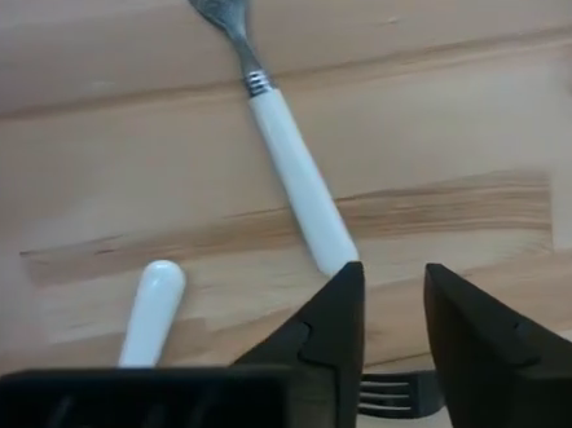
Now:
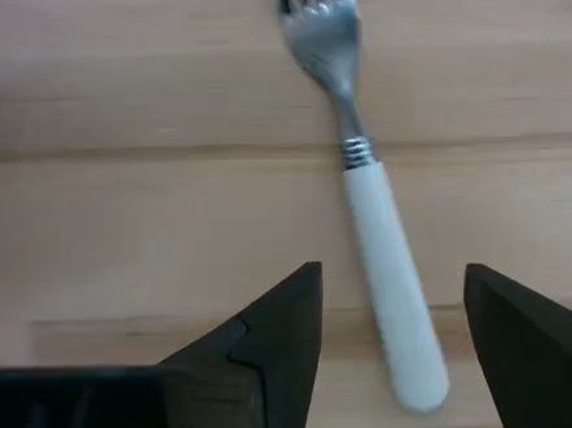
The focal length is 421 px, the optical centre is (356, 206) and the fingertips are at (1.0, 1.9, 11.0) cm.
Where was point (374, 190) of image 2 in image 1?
[275, 111]
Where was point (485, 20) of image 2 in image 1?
out of view
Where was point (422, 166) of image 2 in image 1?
[310, 88]
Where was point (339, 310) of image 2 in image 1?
[266, 211]
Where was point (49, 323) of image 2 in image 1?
[33, 253]
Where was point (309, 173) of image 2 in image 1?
[224, 105]
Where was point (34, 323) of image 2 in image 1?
[21, 254]
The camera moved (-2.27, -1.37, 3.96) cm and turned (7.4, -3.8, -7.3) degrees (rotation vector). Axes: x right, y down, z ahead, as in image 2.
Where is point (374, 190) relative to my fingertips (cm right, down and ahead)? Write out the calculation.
Match in image 1: (275, 111)
Lens distortion: small
Corrected for the turn = (275, 111) rotated by (-7.4, 3.8, 7.3) degrees = (314, 160)
Disparity in x = 314 - 374 = -60 px
Pixels from centre = 314 - 356 = -42 px
Depth = (focal length * move right - pixels from centre * move ahead) / disparity = (421 * (-2.27) - (-42) * 3.96) / (-60) = (-955.67 - (-166.32)) / (-60) = -789.35 / (-60) = 13.2 cm
Right of the camera = (x - centre x) * depth / focal length = (374 - 356) * 13.2 / 421 = 0.6 cm
Down from the camera = (y - centre y) * depth / focal length = (190 - 206) * 13.2 / 421 = -0.5 cm
From the fingertips = (right, down, depth) - fingertips = (0.6, -0.5, 13.2) - (1.0, 1.9, 11.0) = (-0.4, -2.4, 2.2) cm
Would closing now pinch that exact spot? no
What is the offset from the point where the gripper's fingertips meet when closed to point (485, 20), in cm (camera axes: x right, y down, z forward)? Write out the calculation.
Match in image 1: out of view, so can't triangulate
Depth ≈ 13.3 cm
Right of the camera = (x - centre x) * depth / focal length = (485 - 356) * 13.3 / 421 = 4.1 cm
Down from the camera = (y - centre y) * depth / focal length = (20 - 206) * 13.3 / 421 = -5.9 cm
From the fingertips = (right, down, depth) - fingertips = (4.1, -5.9, 13.3) - (1.0, 1.9, 11.0) = (3.1, -7.8, 2.3) cm
Would closing now pinch that exact spot? no
